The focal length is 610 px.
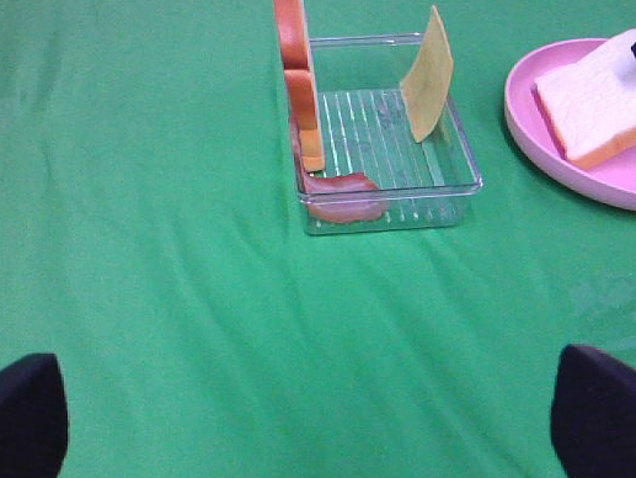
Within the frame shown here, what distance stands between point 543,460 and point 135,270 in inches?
11.51

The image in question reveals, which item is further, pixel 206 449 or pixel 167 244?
pixel 167 244

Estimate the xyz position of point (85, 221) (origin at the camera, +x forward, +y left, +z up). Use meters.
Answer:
(0.463, 0.178, 0.014)

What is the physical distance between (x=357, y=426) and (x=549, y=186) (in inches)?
10.29

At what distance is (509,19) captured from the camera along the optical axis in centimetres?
65.4

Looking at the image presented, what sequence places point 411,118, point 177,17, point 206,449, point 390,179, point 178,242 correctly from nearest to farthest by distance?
point 206,449 → point 178,242 → point 390,179 → point 411,118 → point 177,17

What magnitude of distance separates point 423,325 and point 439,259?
0.06m

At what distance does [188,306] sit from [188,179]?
12.3 centimetres

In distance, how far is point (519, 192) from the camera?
49.4 centimetres

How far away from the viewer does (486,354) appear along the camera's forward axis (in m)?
0.40

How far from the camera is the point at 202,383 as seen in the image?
38.2 cm

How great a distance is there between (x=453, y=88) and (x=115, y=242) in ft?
1.11

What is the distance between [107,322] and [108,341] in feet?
0.05

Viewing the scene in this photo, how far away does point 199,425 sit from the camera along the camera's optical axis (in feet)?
1.20

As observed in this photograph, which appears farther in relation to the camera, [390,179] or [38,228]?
[390,179]

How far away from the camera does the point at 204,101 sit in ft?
1.82

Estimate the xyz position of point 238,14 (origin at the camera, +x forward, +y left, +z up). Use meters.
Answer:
(0.649, 0.086, 0.240)

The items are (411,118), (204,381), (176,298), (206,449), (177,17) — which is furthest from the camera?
(177,17)

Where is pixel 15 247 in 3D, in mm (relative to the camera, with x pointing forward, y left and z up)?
(446, 222, -6)

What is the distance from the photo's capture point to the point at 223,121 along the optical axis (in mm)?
540

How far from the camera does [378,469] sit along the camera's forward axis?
1.158 ft

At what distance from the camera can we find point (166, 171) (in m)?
0.50

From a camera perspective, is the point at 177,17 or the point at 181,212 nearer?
the point at 181,212
